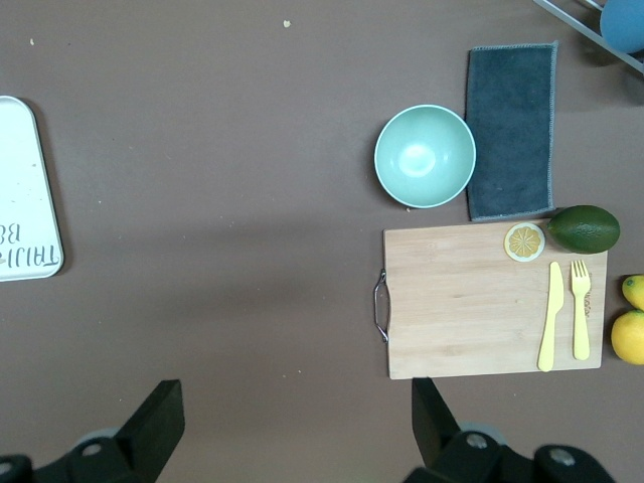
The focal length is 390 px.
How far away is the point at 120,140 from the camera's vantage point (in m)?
0.560

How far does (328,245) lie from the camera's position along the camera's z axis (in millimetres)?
583

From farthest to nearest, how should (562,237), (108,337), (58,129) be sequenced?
1. (108,337)
2. (58,129)
3. (562,237)

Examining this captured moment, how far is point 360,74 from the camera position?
0.543 meters

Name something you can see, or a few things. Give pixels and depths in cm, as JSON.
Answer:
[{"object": "tray", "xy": [25, 201], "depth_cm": 57.2}, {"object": "cutting board", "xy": [493, 298], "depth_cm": 58.7}]

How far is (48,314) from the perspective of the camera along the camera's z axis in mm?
604

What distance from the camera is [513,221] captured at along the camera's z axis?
57.4 centimetres

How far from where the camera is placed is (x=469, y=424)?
0.623 m

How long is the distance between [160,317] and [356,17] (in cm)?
52.5

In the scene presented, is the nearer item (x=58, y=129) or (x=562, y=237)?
(x=562, y=237)

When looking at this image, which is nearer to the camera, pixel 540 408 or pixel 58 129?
pixel 58 129

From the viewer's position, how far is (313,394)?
624 millimetres

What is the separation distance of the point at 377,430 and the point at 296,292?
0.878 feet

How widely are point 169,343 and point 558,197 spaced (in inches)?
24.95

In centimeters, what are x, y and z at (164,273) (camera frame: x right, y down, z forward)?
(-24.4, 4.6, 59.2)

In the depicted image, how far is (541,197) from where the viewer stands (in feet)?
1.869

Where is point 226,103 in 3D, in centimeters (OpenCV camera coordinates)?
(-13.8, -19.9, 55.0)

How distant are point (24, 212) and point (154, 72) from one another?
0.286 metres
